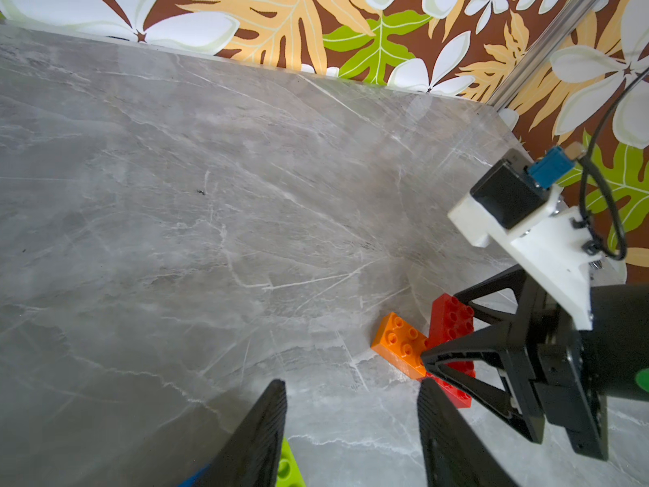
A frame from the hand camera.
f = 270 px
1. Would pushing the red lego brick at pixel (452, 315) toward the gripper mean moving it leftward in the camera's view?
yes
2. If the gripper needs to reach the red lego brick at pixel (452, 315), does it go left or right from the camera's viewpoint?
right
